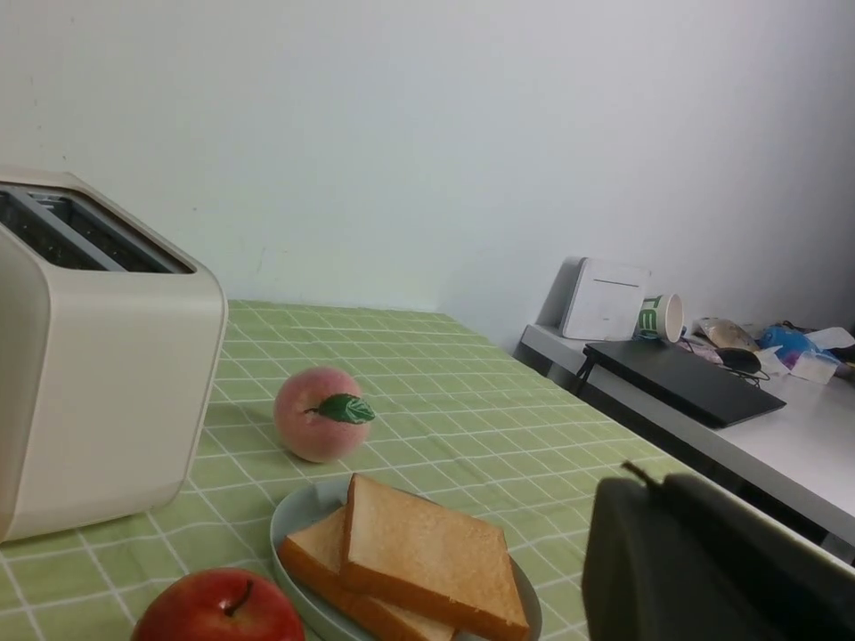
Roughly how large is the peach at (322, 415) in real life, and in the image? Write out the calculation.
Actual size: about 7.4 cm
Endpoints: (298, 373), (344, 454)
Size in the image = sqrt((344 - 298)^2 + (454 - 373)^2) = 93 px
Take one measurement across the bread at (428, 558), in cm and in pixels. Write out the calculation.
Actual size: about 11.9 cm
Endpoints: (345, 528), (518, 591)
Size in the image = sqrt((518 - 345)^2 + (591 - 528)^2) = 184 px
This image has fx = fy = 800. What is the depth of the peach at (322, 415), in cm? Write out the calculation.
Distance from the camera = focal length * actual size / size in the image = 800 * 7.4 / 93 = 63.7 cm
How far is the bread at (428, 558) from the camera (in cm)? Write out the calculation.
Distance from the camera = focal length * actual size / size in the image = 800 * 11.9 / 184 = 51.7 cm
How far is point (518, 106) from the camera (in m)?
1.126
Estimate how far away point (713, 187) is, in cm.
162.2
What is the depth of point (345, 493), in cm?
59.5
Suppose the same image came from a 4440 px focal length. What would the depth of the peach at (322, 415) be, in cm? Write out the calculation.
Distance from the camera = focal length * actual size / size in the image = 4440 * 7.4 / 93 = 353.3 cm
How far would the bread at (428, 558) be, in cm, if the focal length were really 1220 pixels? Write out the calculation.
Distance from the camera = focal length * actual size / size in the image = 1220 * 11.9 / 184 = 78.9 cm
